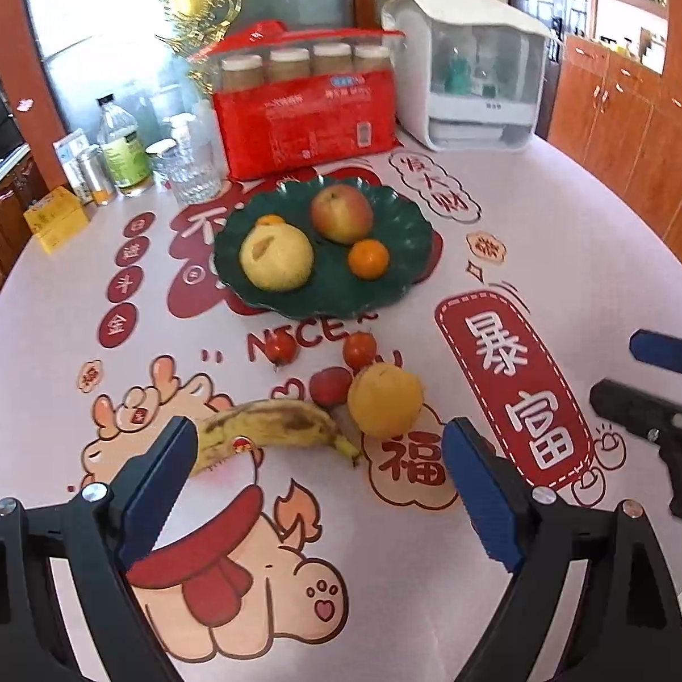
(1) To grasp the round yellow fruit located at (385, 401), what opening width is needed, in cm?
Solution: I'd estimate 5.1 cm.
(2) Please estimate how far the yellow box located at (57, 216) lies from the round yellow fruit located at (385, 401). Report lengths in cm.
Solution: I'd say 58.2 cm.
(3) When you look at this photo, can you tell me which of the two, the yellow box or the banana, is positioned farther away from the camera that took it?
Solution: That's the yellow box.
